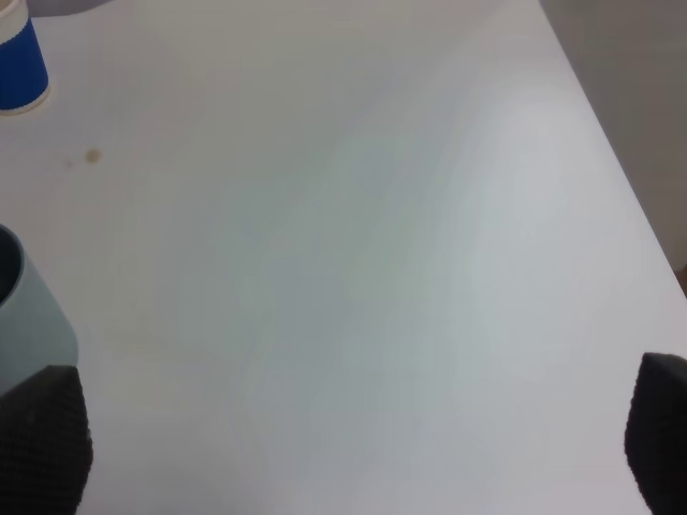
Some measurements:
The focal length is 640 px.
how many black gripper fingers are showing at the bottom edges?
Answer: there are two black gripper fingers showing.
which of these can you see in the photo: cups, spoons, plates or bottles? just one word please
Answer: cups
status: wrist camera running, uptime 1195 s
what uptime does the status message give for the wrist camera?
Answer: the wrist camera's uptime is 1195 s.
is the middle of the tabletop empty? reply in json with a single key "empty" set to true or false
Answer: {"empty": true}
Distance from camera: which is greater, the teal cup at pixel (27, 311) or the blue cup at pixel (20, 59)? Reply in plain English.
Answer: It would be the blue cup.
